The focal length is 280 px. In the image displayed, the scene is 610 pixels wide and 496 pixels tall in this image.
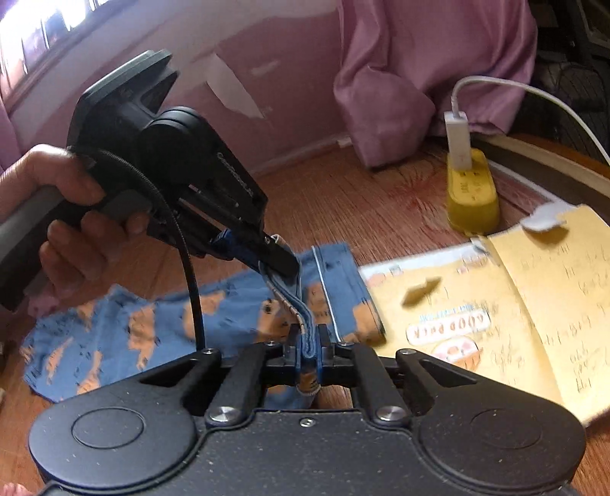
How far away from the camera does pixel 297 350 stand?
105 millimetres

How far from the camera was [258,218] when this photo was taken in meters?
0.17

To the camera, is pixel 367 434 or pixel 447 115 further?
pixel 447 115

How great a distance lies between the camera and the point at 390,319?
19.8cm

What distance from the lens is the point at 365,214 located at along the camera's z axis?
0.34 meters

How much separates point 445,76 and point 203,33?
1.687 feet

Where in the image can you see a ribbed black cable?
(191, 275)

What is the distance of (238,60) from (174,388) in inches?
26.19

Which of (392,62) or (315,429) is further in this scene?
(392,62)

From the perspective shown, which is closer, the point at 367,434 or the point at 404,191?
the point at 367,434

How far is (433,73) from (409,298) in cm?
38.4

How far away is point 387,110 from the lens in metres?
0.39

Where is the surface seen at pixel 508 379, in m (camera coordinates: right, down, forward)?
(0.117, 0.070, 0.127)

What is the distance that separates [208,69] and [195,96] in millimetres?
69

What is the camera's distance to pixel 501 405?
2.00 inches

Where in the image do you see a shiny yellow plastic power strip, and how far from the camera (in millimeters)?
(473, 198), 238 millimeters

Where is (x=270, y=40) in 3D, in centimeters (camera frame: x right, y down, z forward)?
(-8.4, -49.1, 49.3)

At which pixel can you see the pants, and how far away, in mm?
(160,324), 288 mm

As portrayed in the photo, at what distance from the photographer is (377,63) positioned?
391mm

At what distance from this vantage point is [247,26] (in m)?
0.47
